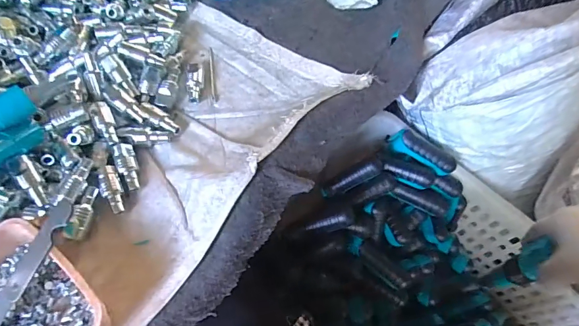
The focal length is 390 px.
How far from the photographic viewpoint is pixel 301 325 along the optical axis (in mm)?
470

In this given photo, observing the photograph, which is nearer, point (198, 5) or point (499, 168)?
point (198, 5)

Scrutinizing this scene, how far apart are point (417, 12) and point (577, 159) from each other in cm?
45.9

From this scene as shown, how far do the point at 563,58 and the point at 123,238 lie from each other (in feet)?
1.843

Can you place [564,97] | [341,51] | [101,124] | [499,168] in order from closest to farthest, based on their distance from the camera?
[101,124]
[341,51]
[564,97]
[499,168]

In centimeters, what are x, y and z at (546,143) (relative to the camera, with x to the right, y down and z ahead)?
(45.6, -3.6, 69.7)

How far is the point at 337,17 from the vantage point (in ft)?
1.804

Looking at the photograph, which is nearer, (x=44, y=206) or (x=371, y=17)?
(x=44, y=206)

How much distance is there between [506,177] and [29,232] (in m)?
0.750

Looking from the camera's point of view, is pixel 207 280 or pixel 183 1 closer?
pixel 207 280

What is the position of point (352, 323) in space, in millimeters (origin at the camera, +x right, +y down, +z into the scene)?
(102, 259, 643)

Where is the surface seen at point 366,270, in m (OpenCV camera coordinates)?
(0.130, 0.181, 0.668)

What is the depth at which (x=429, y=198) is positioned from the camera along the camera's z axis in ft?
2.318

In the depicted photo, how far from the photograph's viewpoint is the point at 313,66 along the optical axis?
0.494m

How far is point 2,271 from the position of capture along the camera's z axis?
354 millimetres

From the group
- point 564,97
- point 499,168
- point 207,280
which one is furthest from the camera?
point 499,168

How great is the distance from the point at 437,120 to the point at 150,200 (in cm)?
50.7

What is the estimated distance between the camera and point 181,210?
0.391 metres

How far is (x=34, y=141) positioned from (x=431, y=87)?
47.3 cm

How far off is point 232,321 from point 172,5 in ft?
1.367

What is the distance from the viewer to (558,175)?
749mm

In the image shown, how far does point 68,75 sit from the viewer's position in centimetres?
43.6

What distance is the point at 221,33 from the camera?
1.695 ft
